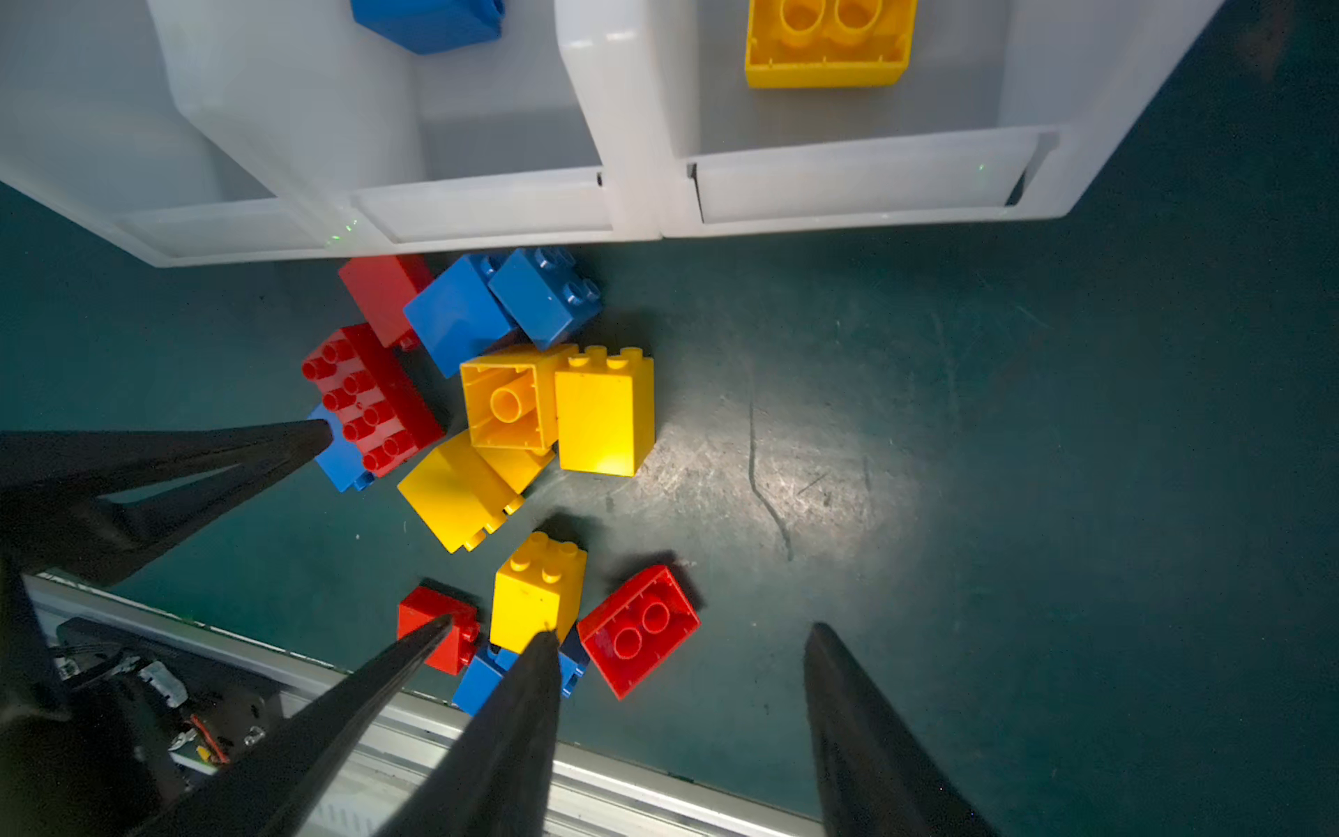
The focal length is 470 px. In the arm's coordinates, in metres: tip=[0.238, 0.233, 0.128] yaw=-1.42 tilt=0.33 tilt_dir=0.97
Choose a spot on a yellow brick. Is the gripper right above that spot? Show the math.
Yellow brick: pixel (607, 388)
Spot straight below the gripper: (731, 450)
Offset right in the picture ≈ -0.044 m
Offset up in the picture ≈ 0.032 m
Picture right, in the arm's axes = (cos(yaw), sin(yaw)) = (cos(-1.42), sin(-1.42)) = (0.150, -0.989)
Picture up, in the arm's axes = (-sin(yaw), cos(yaw)) = (0.989, 0.150)
Move = offset right × picture right + offset up × picture up = -0.044 × (0.150, -0.989) + 0.032 × (0.989, 0.150) = (0.025, 0.048) m
Target = tip + move = (0.238, 0.233) + (0.025, 0.048) = (0.263, 0.281) m
Length of the move = √(0.025² + 0.048²) = 0.054 m
Lined up (within 0.02 m)? 0.054 ≥ 0.02, so no
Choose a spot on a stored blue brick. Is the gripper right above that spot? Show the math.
Stored blue brick: pixel (429, 27)
Spot straight below the gripper: (731, 450)
Offset right in the picture ≈ -0.109 m
Offset up in the picture ≈ 0.152 m
Picture right, in the arm's axes = (cos(yaw), sin(yaw)) = (cos(-1.42), sin(-1.42)) = (0.150, -0.989)
Picture up, in the arm's axes = (-sin(yaw), cos(yaw)) = (0.989, 0.150)
Move = offset right × picture right + offset up × picture up = -0.109 × (0.150, -0.989) + 0.152 × (0.989, 0.150) = (0.134, 0.131) m
Target = tip + move = (0.238, 0.233) + (0.134, 0.131) = (0.372, 0.364) m
Length of the move = √(0.134² + 0.131²) = 0.187 m
Lined up (within 0.02 m)? 0.187 ≥ 0.02, so no
